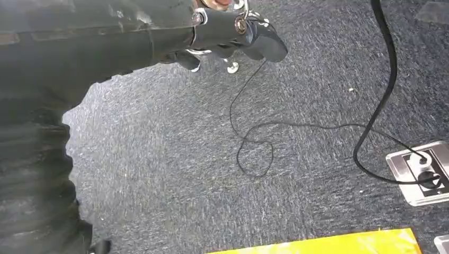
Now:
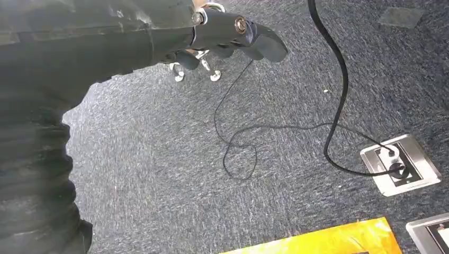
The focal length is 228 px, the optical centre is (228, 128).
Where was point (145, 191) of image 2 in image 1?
[155, 181]
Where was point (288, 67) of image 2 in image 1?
[311, 63]
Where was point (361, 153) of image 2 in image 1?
[387, 157]
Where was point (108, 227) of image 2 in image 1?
[116, 214]
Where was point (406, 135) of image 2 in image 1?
[439, 142]
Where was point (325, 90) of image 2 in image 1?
[351, 89]
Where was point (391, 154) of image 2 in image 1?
[422, 161]
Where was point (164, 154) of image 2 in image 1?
[176, 145]
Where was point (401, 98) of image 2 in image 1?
[436, 102]
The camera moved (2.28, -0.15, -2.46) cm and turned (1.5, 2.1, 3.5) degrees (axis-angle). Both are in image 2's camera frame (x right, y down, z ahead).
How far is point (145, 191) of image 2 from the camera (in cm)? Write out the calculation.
Match in image 1: (155, 181)
Lens distortion: small
Corrected for the turn = (155, 181) rotated by (-1.5, -2.1, -3.5) degrees = (149, 193)
Disparity in x = 149 - 145 = 4 px, too small to triangulate
Depth ~ 83.2 cm
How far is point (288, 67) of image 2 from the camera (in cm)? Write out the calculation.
Match in image 1: (311, 63)
Lens distortion: small
Corrected for the turn = (311, 63) rotated by (-1.5, -2.1, -3.5) degrees = (297, 66)
Disparity in x = 297 - 288 = 9 px, too small to triangulate
Depth ~ 74.4 cm
